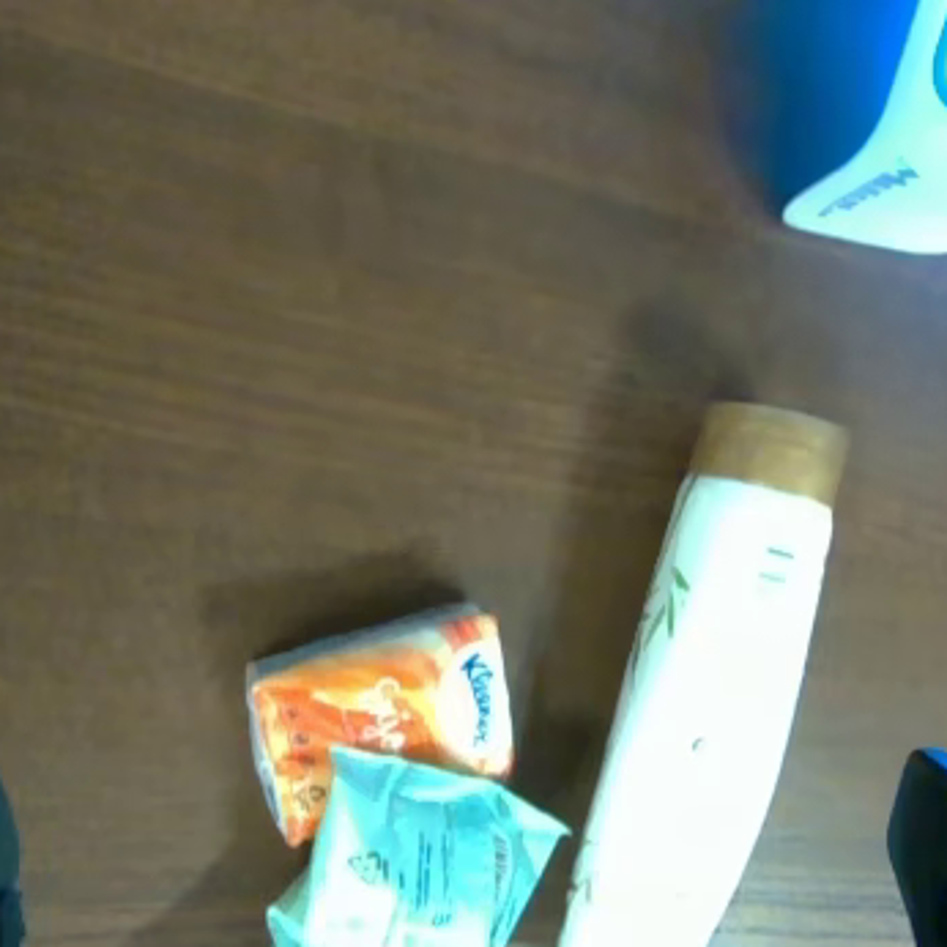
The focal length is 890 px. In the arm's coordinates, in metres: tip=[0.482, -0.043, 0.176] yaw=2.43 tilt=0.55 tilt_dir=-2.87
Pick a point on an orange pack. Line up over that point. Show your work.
Orange pack: at (392, 691)
Going straight down, the gripper lands at: (256, 601)
Offset right in the picture: about 0.036 m
Offset up in the picture: about -0.023 m
Picture right, in the arm's axes = (cos(yaw), sin(yaw)) = (cos(2.43), sin(2.43)) = (-0.757, 0.653)
Picture up, in the arm's axes = (-sin(yaw), cos(yaw)) = (-0.653, -0.757)
Move = offset right * picture right + offset up * picture up = 0.036 * (-0.757, 0.653) + (-0.023) * (-0.653, -0.757) = (-0.012, 0.041) m
Goal = tip + move = (0.482, -0.043) + (-0.012, 0.041) = (0.470, -0.002) m
Length of the move = sqrt((-0.012)^2 + 0.041^2) = 0.043 m
Already lined up (within 0.02 m)? 0.043 >= 0.02, so no
